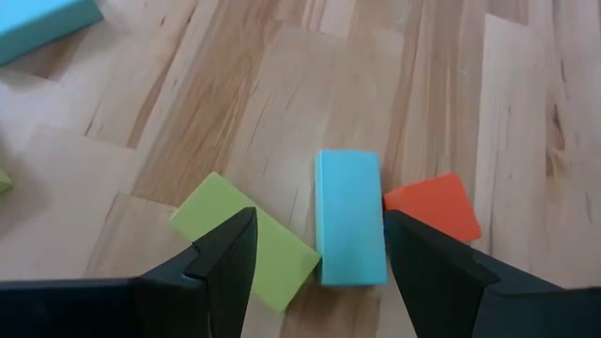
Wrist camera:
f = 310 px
Is the distance from the camera to pixel (579,33) greater than the distance to the green block @ (278,259)? yep
At what distance from the camera does the red block @ (434,207) appear? I need it in cm. 13
Camera distance of the cyan block @ (349,216)? I need it in cm. 14
Work out which of pixel (320,63) and pixel (23,179) is closer to the camera. pixel (23,179)
Estimate the real-world distance between pixel (491,253) and the cyan block @ (349,216). I need it in cm. 8
So how far away from us is pixel (289,47) in this picture? I need it in cm. 18
Tell me how far into the scene pixel (499,81) sits, measured from the camera. I need it in cm. 19
